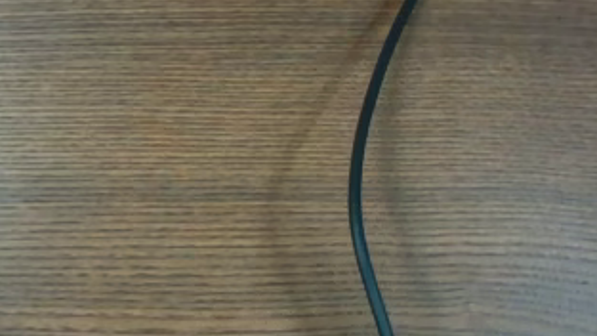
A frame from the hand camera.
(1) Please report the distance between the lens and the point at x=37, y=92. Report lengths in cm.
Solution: 20.7 cm
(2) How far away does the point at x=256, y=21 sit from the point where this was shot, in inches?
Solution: 8.7 in
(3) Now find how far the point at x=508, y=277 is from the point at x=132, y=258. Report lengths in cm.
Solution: 13.2 cm
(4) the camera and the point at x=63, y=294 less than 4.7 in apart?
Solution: no
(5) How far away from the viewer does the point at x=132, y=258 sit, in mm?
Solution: 212 mm
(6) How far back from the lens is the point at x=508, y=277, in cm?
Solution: 23.4 cm
